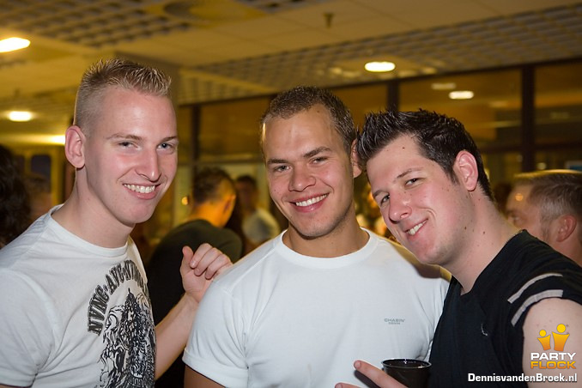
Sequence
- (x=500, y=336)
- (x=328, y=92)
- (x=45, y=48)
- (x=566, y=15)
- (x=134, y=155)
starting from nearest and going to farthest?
(x=500, y=336), (x=134, y=155), (x=328, y=92), (x=566, y=15), (x=45, y=48)

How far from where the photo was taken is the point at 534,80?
716cm

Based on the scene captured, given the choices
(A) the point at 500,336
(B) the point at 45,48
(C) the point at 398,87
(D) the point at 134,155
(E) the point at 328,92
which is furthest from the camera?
(C) the point at 398,87

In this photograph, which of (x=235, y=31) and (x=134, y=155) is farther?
(x=235, y=31)

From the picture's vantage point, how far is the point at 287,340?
1846mm

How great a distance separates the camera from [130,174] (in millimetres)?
1688

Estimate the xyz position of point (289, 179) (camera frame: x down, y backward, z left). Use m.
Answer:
(-0.05, -2.02, 0.00)

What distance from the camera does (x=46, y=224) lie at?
1.67m

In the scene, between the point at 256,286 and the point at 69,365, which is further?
the point at 256,286

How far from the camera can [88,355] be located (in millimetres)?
1595

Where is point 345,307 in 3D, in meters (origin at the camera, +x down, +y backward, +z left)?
(0.38, -1.89, -0.18)

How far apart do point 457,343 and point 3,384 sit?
1.21 metres

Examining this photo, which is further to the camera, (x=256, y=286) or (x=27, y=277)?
(x=256, y=286)

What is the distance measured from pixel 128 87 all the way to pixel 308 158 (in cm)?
66

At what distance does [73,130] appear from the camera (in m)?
1.74

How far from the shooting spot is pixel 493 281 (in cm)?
153

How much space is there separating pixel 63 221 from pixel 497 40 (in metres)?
5.46

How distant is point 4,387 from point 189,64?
6.06 metres

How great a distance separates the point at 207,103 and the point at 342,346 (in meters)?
8.65

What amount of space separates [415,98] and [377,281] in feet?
21.2

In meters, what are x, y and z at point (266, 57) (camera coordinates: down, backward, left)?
(-1.63, -6.82, 0.29)

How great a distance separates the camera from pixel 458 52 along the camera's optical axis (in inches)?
257

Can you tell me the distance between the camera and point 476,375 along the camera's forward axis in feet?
4.96
